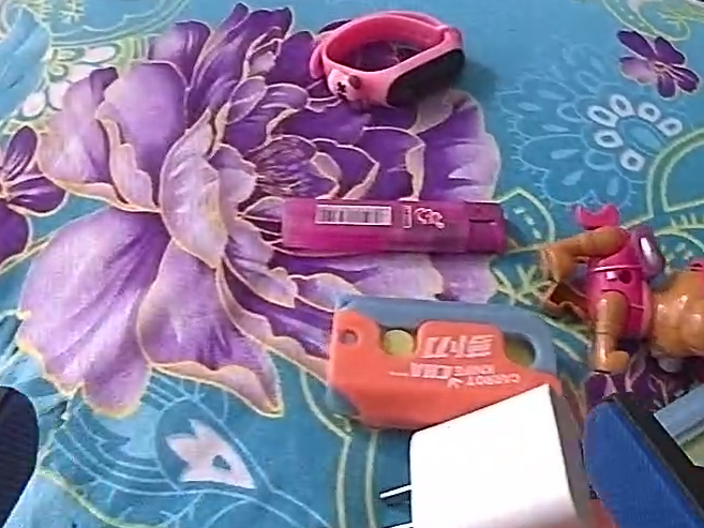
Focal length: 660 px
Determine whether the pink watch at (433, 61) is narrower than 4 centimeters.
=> no
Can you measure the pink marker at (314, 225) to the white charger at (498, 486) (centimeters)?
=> approx 11.5 centimeters
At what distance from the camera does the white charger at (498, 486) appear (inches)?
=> The depth is 5.8 inches.
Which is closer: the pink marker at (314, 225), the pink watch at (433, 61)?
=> Should be the pink marker.
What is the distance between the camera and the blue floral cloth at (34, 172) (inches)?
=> Maybe 10.3 inches.
